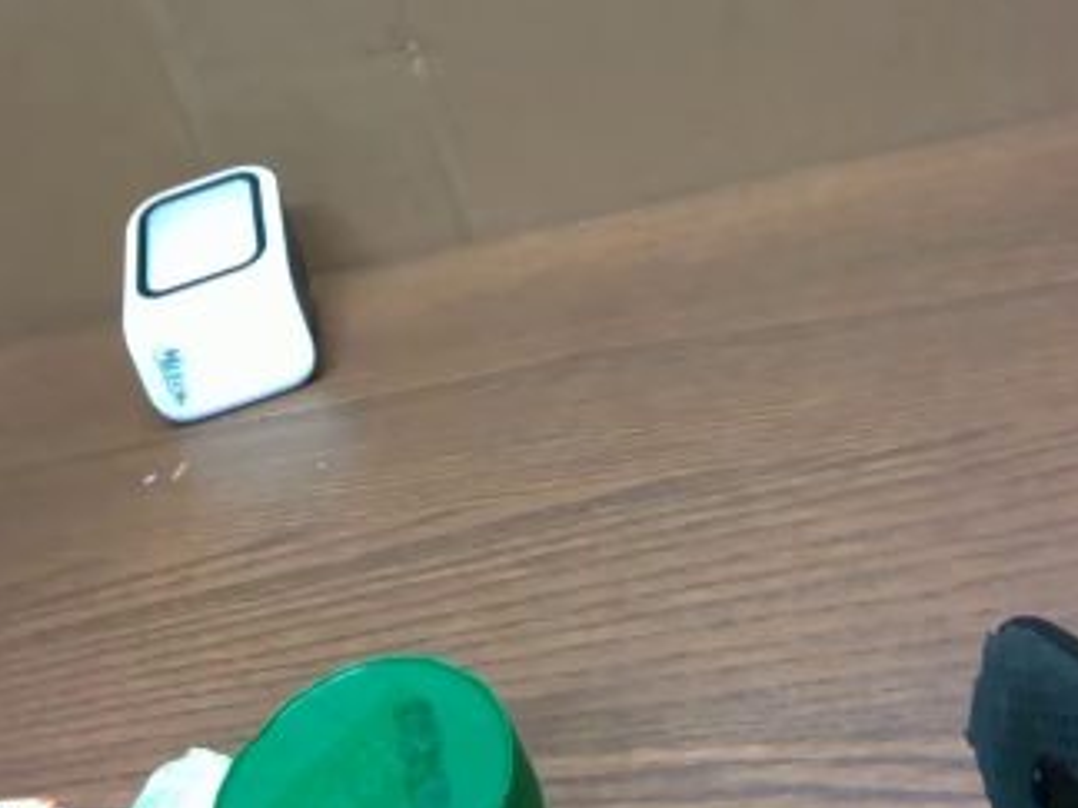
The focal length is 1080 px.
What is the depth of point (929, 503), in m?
0.354
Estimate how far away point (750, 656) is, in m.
0.321
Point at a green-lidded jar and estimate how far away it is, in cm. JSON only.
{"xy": [380, 786], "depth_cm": 21.9}
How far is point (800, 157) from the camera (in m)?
0.606
